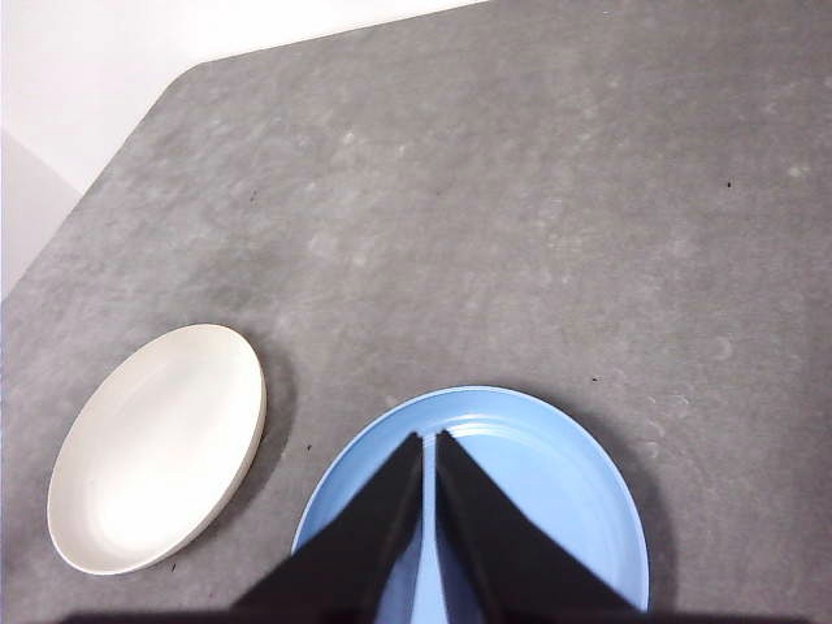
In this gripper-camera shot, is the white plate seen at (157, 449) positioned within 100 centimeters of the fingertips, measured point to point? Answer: yes
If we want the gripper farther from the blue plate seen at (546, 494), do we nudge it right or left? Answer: left
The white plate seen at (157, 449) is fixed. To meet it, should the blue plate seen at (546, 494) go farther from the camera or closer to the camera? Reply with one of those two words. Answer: farther
